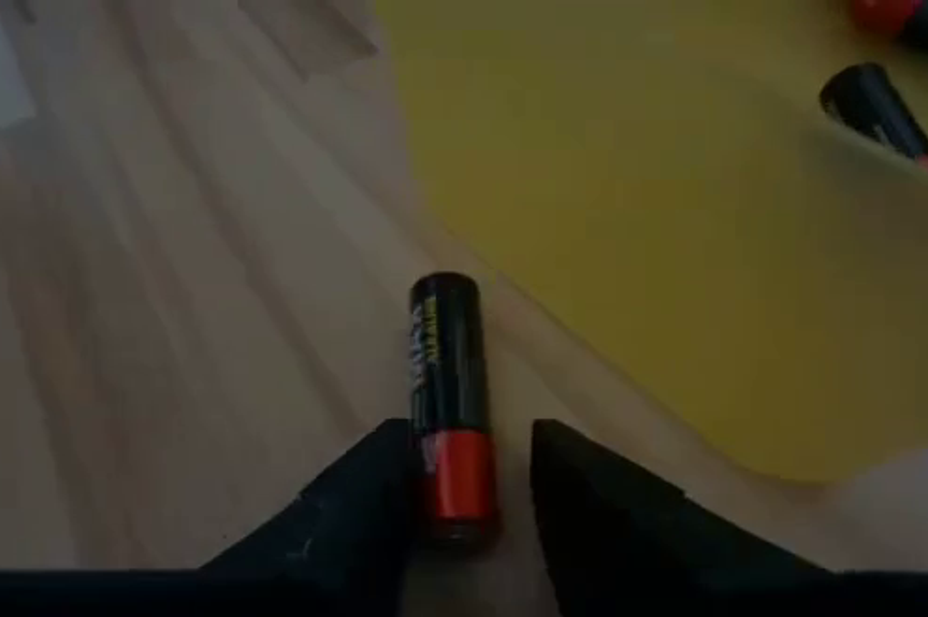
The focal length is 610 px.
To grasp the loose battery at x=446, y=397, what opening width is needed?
1.3 cm
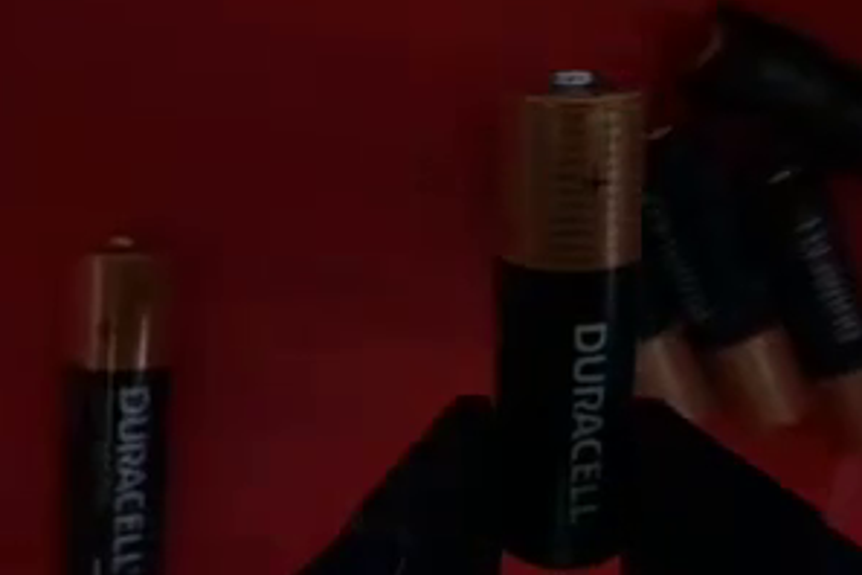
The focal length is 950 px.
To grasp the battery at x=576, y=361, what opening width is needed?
1.4 cm
